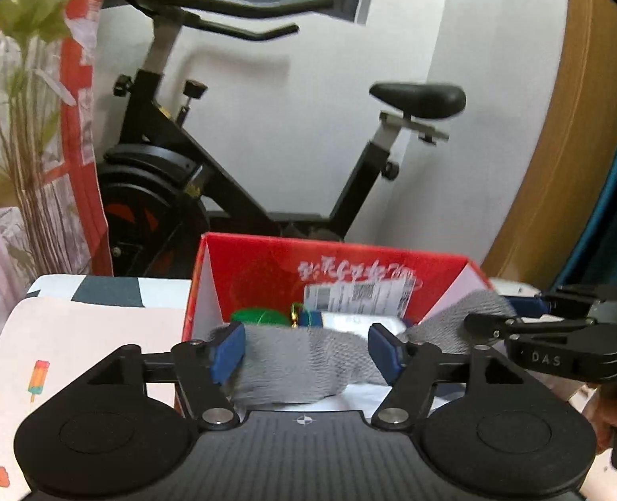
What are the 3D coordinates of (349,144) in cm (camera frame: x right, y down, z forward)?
(14.2, -36.8, 97.7)

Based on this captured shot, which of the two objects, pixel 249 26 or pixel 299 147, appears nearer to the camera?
pixel 249 26

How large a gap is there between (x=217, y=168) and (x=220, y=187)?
0.161ft

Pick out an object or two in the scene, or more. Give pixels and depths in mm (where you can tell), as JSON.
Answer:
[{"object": "patterned tabletop", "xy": [92, 336], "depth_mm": 266}, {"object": "grey knit cloth", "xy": [311, 360]}, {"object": "open red box", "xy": [271, 265], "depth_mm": 284}]

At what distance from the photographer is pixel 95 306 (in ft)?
0.99

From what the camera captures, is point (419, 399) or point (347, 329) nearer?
point (419, 399)

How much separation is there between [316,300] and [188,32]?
88.2 centimetres

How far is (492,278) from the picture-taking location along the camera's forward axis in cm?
59.2

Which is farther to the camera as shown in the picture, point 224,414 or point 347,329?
point 347,329

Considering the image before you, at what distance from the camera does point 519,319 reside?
0.17 metres

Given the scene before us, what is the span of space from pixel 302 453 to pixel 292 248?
0.23 meters

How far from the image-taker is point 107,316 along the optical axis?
29.6 centimetres

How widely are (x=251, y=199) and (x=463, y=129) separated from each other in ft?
2.07

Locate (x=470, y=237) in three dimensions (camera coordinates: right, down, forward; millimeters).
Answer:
(428, -36, 706)

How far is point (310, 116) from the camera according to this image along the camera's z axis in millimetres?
902

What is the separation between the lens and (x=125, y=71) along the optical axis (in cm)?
67.5

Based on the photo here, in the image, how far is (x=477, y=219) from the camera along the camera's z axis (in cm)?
67.8

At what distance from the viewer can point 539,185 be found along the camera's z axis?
18.89 inches
